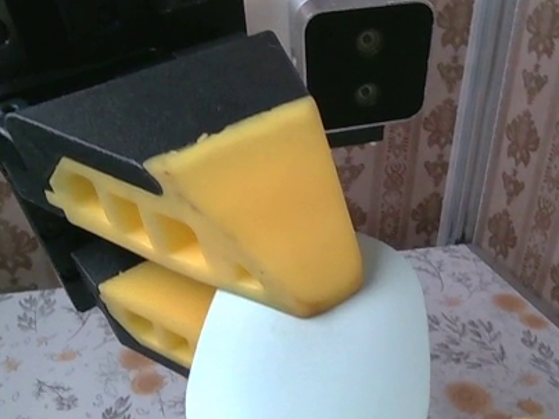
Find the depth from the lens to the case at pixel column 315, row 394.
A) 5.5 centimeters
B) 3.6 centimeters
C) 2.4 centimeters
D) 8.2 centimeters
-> D
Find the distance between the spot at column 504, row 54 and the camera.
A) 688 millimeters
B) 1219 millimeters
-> A
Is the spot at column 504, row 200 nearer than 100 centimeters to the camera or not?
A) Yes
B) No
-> A
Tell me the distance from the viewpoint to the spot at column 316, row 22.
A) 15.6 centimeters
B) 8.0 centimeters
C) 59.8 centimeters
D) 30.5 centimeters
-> A
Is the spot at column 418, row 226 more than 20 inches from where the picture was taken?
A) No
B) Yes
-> B
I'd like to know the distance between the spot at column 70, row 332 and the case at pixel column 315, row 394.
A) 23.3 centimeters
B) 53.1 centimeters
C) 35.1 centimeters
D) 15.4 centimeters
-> B
